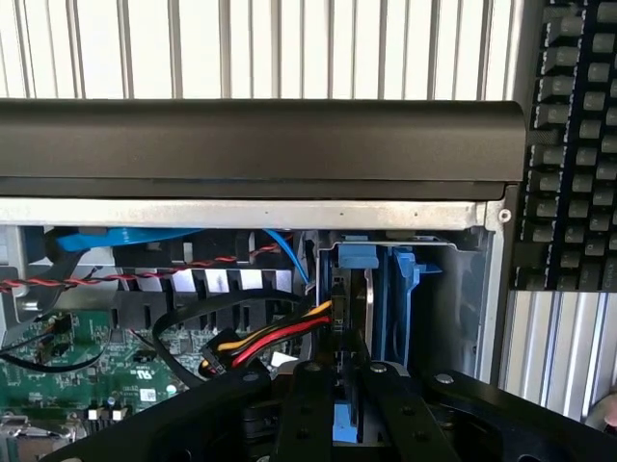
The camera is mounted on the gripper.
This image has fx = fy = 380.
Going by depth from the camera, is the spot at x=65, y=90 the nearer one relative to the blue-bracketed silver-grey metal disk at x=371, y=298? no
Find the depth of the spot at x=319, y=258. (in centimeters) 16.6
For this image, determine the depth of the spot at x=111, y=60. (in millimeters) 301
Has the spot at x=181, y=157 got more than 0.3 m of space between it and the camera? no
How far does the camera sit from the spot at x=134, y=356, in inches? 12.4
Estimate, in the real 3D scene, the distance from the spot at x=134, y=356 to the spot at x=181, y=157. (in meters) 0.239
